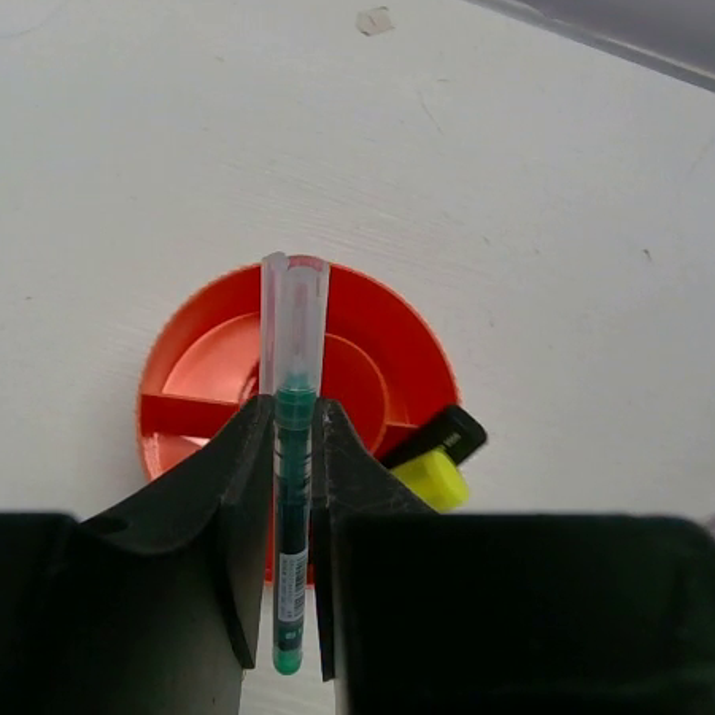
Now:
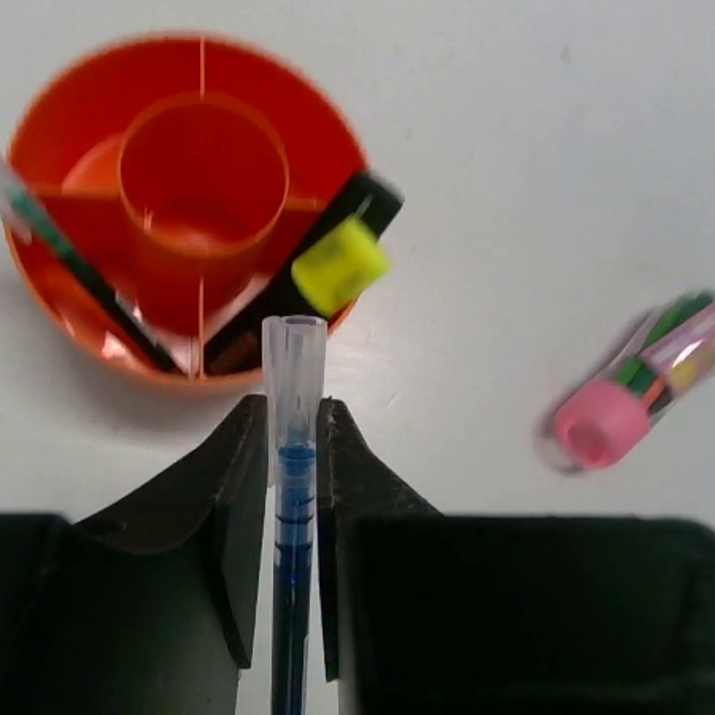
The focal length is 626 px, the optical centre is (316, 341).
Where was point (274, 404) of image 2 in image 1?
moved
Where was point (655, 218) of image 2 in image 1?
out of view
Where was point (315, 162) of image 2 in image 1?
[407, 372]
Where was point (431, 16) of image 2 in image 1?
[520, 216]
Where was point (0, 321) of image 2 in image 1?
[109, 475]
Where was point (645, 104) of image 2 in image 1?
out of view
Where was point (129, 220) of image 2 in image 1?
hidden
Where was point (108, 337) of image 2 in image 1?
hidden
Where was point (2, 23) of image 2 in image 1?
[145, 206]
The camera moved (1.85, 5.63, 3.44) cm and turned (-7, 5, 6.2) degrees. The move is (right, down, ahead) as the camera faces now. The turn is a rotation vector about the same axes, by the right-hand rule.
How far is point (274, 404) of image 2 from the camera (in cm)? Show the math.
In image 1: it moved, so can't triangulate
Estimated depth ≈ 15.4 cm
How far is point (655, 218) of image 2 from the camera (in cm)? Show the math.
In image 1: out of view, so can't triangulate
Estimated depth ≈ 41.9 cm
